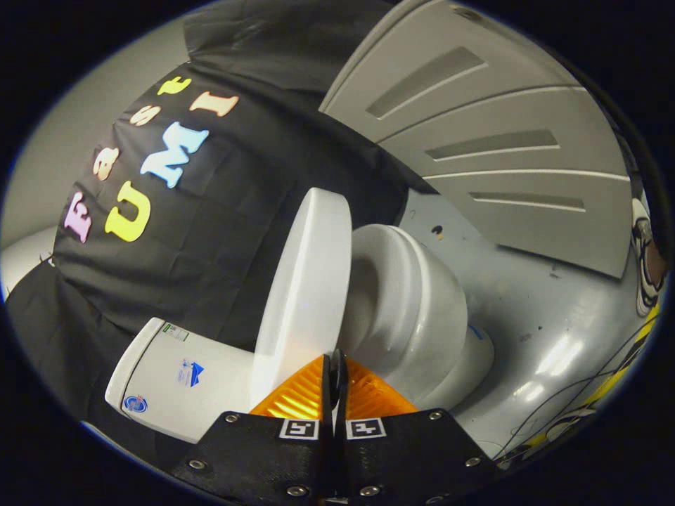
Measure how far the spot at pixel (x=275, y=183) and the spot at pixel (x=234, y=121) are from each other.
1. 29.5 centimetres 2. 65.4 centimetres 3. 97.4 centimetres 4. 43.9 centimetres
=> 4
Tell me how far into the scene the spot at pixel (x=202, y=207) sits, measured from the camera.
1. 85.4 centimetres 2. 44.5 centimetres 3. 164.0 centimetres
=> 1
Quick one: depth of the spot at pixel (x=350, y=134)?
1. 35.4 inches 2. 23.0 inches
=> 1
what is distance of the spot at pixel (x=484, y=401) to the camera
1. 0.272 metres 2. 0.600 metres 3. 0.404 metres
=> 1
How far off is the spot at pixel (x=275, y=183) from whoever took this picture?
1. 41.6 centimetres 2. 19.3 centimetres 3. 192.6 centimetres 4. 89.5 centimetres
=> 4
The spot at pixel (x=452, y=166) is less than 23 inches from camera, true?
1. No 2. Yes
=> 2
